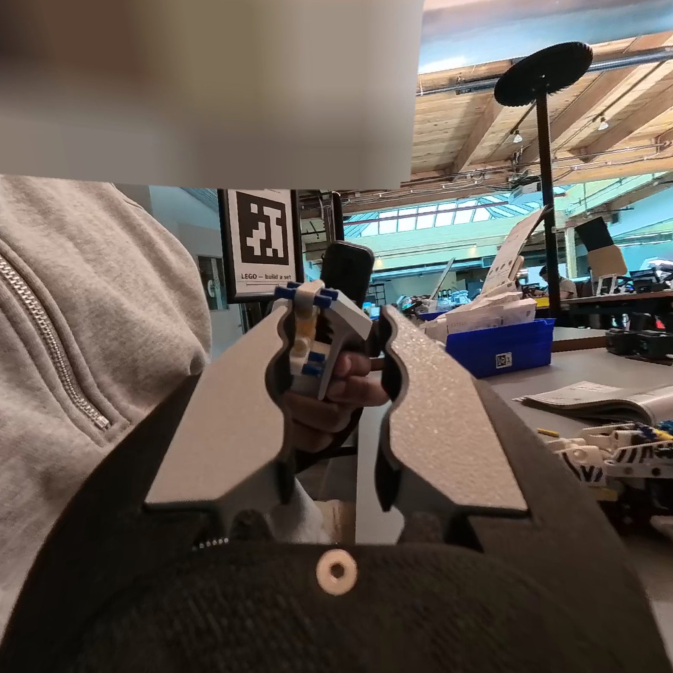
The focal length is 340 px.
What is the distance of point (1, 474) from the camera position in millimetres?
124

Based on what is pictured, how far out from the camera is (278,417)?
8.1 cm

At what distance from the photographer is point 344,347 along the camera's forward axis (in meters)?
0.217

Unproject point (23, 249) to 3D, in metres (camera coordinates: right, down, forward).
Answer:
(-0.149, -0.041, 0.163)

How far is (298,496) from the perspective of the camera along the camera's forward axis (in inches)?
10.41

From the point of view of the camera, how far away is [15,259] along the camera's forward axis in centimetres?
15.6

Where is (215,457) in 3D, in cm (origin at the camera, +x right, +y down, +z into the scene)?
(-2.5, 2.5, 7.1)

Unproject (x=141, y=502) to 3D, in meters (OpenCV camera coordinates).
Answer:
(-0.036, 0.031, 0.063)

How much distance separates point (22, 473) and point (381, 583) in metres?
0.150

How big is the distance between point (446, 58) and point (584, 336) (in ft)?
7.384

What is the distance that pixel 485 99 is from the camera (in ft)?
14.185

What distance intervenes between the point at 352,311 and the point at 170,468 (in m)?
0.133

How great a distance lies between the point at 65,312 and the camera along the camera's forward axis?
171mm

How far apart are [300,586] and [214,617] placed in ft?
0.038

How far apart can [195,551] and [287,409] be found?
0.626 ft

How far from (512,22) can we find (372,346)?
9.656 ft

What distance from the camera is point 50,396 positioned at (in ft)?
0.507

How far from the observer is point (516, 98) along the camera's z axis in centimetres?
174.2
